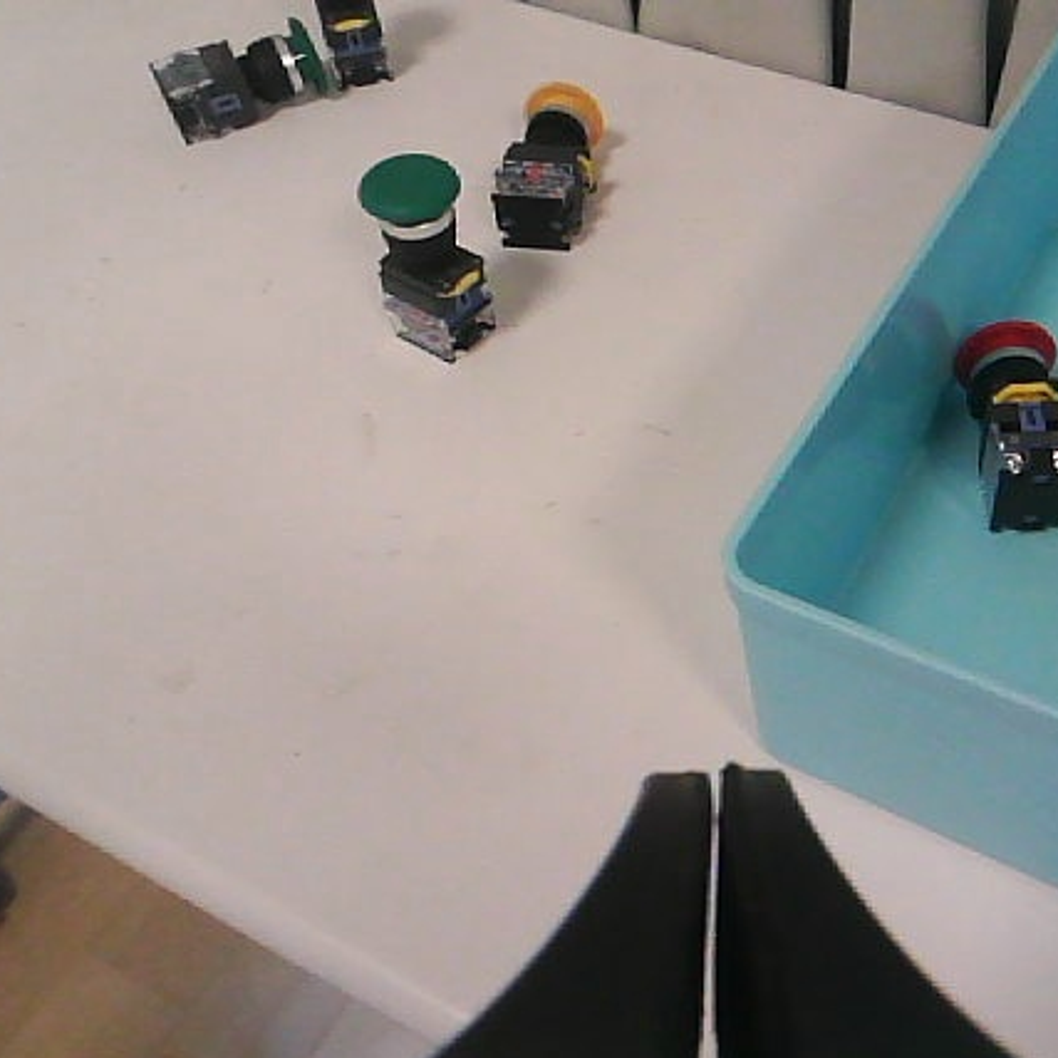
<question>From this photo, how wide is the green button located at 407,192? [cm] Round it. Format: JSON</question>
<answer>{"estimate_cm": 4}</answer>
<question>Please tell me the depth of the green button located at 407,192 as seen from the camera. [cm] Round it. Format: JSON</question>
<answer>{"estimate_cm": 47}</answer>
